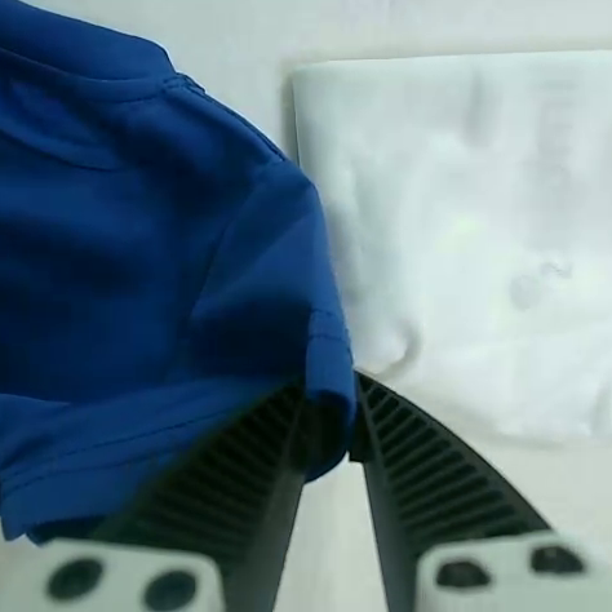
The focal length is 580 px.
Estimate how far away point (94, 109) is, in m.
0.182
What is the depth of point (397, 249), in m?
0.197
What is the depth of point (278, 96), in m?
0.214
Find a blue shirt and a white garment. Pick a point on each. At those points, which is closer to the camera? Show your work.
Blue shirt: pixel (141, 282), depth ≈ 18.9 cm
White garment: pixel (533, 208), depth ≈ 21.1 cm
Compare the depths: 18.9 < 21.1
Answer: blue shirt
